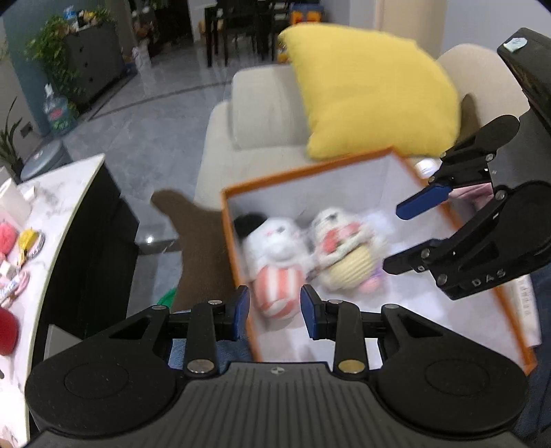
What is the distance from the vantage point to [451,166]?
0.16 meters

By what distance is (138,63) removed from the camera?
2.61 metres

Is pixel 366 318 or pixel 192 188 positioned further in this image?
pixel 192 188

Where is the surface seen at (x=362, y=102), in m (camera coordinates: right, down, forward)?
(0.158, -0.234, 0.409)

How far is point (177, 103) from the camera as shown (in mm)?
1649

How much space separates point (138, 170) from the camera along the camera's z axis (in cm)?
117.0

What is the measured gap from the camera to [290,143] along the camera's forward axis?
530mm

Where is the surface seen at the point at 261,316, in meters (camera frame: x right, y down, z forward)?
(-0.015, 0.084, 0.243)

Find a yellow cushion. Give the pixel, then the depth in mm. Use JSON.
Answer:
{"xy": [372, 90], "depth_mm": 409}

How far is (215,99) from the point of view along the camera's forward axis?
1.62m

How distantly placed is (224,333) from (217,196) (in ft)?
1.24

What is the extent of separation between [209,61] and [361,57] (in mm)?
2458

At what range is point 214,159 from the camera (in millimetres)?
529

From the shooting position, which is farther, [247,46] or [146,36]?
[146,36]

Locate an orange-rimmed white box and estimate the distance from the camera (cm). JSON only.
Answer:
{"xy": [403, 164], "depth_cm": 26.1}

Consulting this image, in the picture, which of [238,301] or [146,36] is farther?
[146,36]

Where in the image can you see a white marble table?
(41, 220)

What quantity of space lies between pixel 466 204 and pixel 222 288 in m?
0.37

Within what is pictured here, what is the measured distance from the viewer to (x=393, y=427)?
0.04m

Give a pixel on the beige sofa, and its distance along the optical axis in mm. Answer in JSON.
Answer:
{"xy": [261, 114], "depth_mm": 531}

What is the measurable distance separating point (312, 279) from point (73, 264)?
51.5 centimetres
